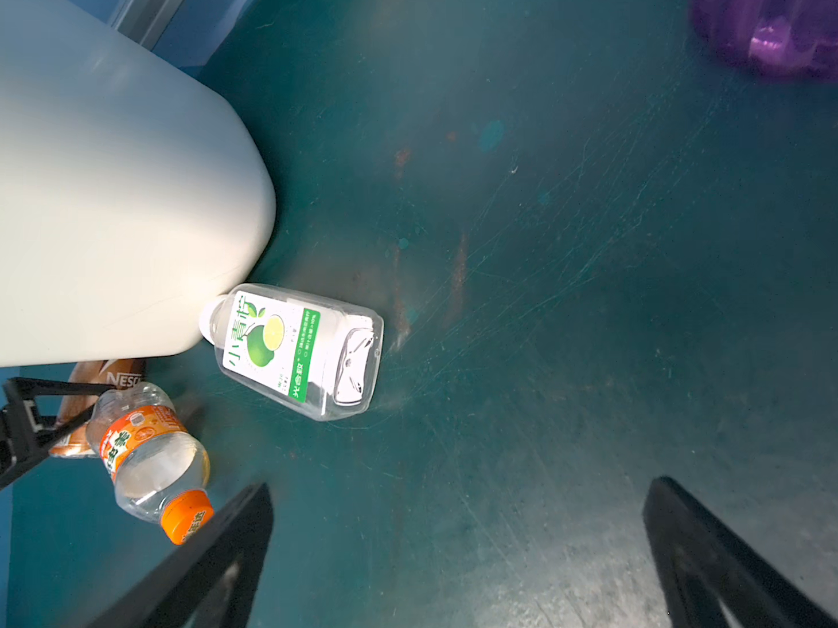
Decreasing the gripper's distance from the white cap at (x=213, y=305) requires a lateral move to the left.
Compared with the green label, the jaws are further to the right in the image.
